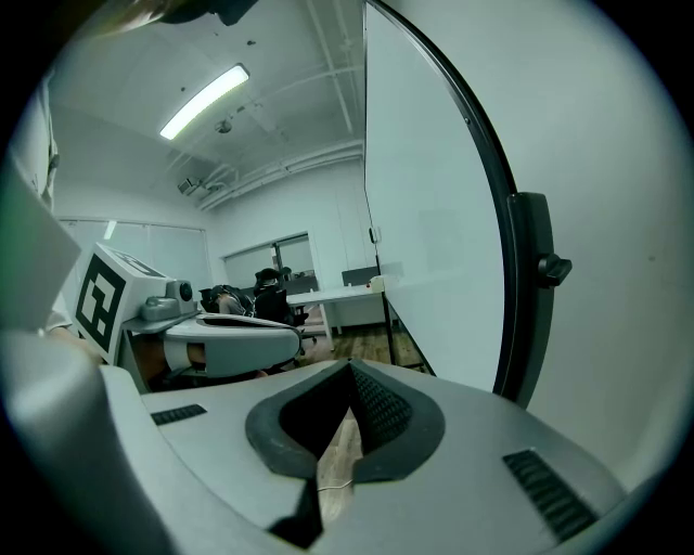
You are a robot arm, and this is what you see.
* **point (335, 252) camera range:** 2.60 meters.
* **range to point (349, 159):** 2.43 meters.
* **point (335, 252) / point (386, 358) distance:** 1.72 meters.
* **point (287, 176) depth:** 2.61 meters.
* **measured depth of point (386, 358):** 1.72 meters.
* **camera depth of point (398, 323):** 2.49 meters.
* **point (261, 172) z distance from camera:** 2.28 meters.
